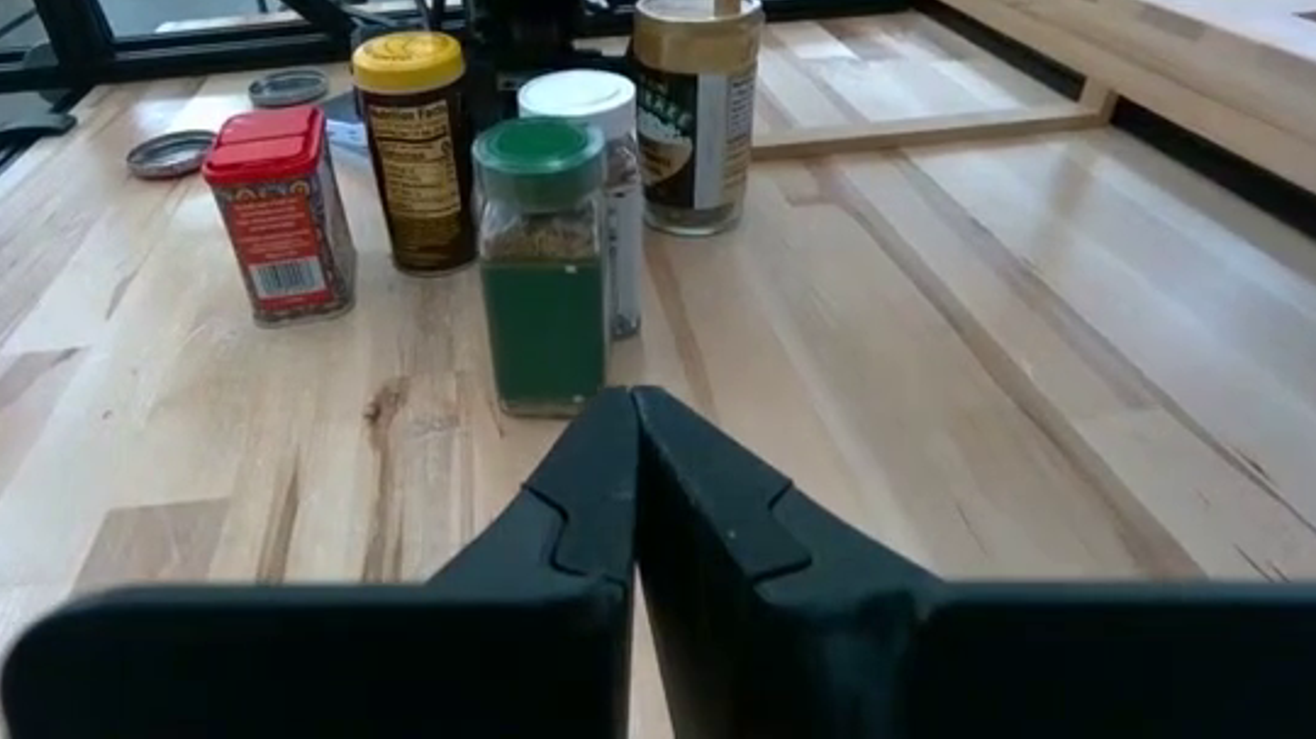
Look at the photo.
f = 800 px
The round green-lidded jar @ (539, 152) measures 0.043 metres across.
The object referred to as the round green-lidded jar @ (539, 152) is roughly 0.110 metres long.
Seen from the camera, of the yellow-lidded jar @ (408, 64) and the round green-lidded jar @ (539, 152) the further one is the yellow-lidded jar.
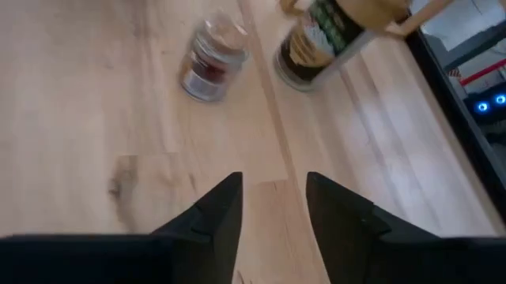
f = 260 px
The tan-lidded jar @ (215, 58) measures 0.036 metres across.
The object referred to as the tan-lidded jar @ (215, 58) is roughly 0.064 metres long.
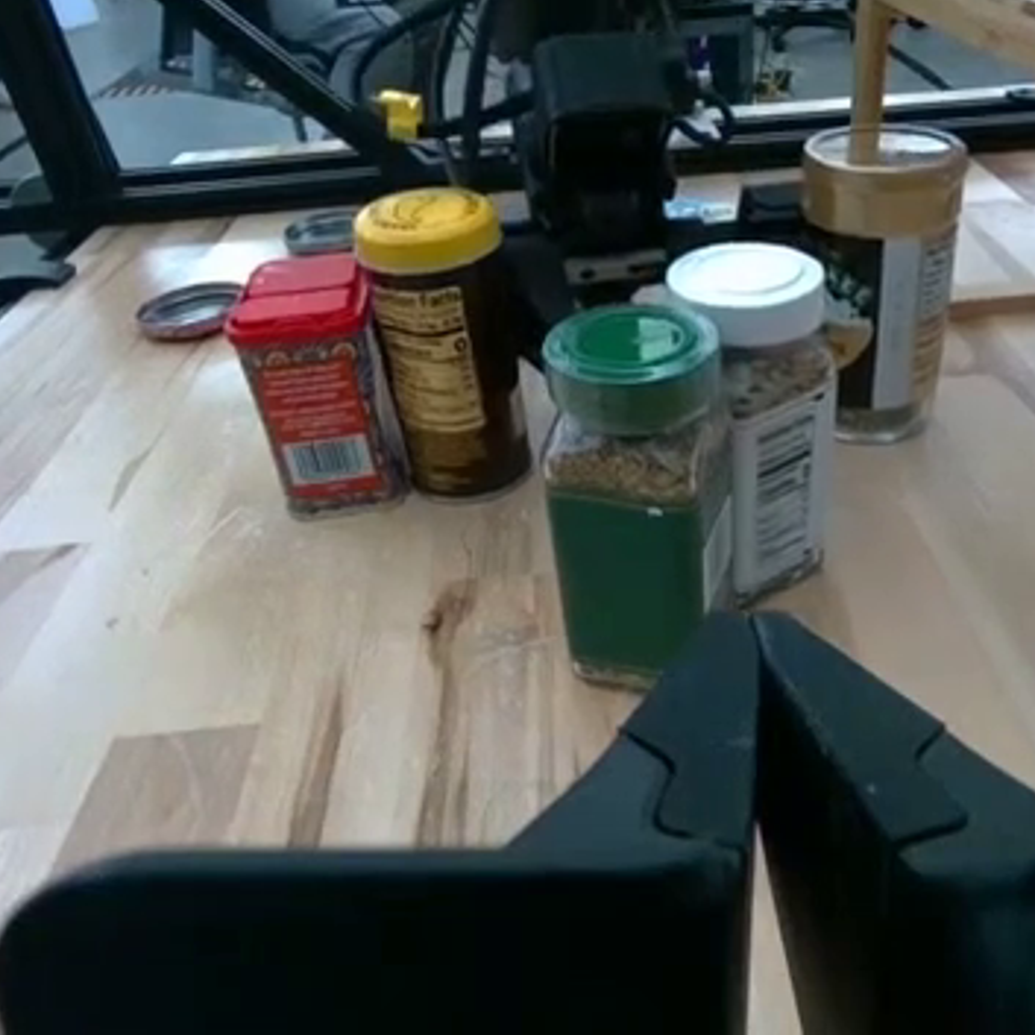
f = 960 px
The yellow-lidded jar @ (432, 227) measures 0.044 metres across.
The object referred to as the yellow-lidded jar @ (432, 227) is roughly 0.111 metres long.
